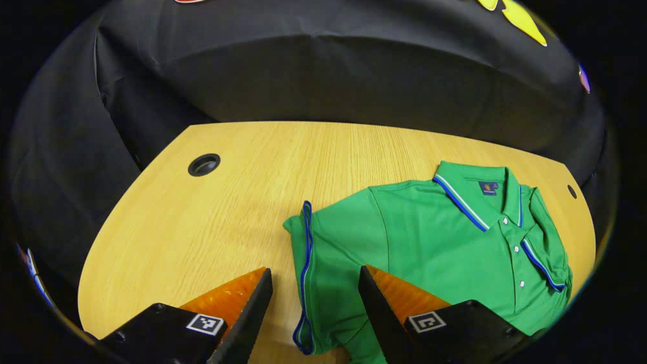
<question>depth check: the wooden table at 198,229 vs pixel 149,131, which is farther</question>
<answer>The more distant is pixel 149,131.</answer>
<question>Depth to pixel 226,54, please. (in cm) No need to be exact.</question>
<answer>25 centimeters or so.</answer>
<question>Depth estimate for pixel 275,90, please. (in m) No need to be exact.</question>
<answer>Roughly 0.32 meters from the viewpoint.</answer>
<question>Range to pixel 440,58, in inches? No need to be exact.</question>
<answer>Its depth is about 9 inches.</answer>
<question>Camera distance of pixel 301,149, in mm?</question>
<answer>Depth: 291 millimeters.</answer>
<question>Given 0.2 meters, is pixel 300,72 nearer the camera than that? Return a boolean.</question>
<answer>False</answer>
